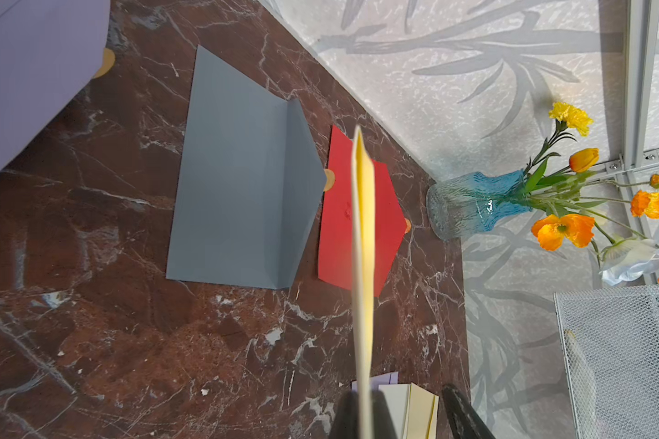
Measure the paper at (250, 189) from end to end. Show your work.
Physical span ≈ 21.9 cm
Opposite edges: (237, 285), (265, 89)
Span in the image = √((265 − 237)² + (285 − 89)²) = 198 px
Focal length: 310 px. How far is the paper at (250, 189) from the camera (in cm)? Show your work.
Distance = focal length × physical span ÷ span in the image = 310 × 21.9 ÷ 198 = 34.3 cm
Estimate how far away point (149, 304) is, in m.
0.239
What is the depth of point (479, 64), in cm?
51.2
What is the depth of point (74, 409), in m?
0.196
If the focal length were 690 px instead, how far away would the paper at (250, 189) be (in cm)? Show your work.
Distance = focal length × physical span ÷ span in the image = 690 × 21.9 ÷ 198 = 76.3 cm
